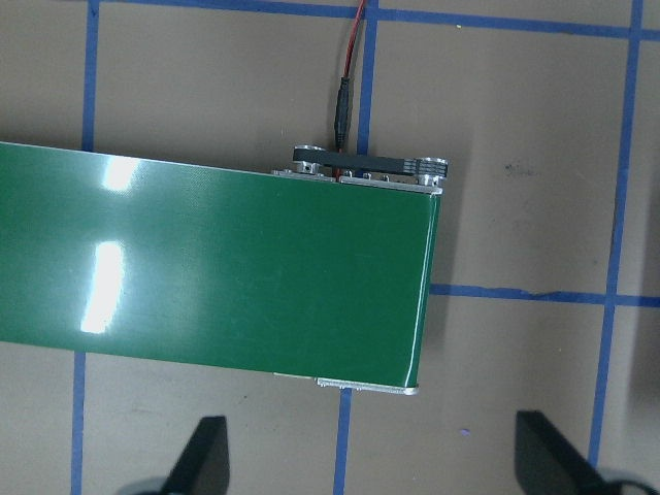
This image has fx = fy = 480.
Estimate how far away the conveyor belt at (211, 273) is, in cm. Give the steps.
Physical span: about 15.1 cm
Opposite edges: (203, 364), (222, 170)
Apparent span = sqrt((222 - 203)^2 + (364 - 170)^2) = 195 px
Depth = focal length * physical span / apparent span = 480 * 15.1 / 195 = 37.2 cm
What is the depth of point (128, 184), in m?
0.361
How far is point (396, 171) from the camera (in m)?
0.365
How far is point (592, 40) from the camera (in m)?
0.424
